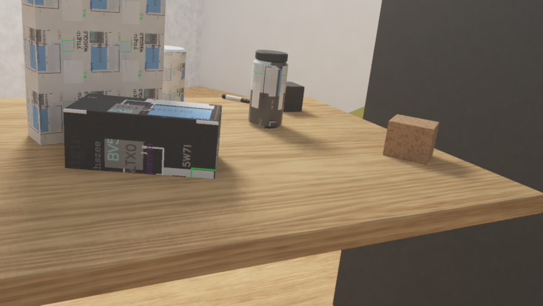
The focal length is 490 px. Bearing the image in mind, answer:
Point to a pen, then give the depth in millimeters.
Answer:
(236, 98), 1075 millimeters

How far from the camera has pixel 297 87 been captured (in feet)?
3.35

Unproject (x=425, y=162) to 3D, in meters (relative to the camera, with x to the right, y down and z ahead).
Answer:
(0.243, 0.015, 0.765)

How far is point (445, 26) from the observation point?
3.510 feet

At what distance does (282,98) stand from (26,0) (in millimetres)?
427

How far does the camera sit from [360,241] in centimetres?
54.0

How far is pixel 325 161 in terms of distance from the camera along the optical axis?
732mm

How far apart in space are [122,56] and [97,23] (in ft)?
0.19

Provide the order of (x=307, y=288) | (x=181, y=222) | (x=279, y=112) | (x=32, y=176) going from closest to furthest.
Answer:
(x=181, y=222), (x=32, y=176), (x=279, y=112), (x=307, y=288)

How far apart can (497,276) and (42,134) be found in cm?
88.3

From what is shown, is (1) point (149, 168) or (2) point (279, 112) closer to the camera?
(1) point (149, 168)

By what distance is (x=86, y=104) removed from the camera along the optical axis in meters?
0.61

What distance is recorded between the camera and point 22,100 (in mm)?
894

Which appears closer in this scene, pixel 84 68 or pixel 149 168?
pixel 149 168

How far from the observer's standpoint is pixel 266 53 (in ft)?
2.75

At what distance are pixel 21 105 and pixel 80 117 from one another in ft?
1.15

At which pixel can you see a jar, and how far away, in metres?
(268,88), 0.853 metres

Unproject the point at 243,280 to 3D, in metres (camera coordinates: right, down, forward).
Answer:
(-0.091, 0.419, 1.593)

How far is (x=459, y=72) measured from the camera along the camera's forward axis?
1.04m

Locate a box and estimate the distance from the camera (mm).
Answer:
(142, 136), 591 mm
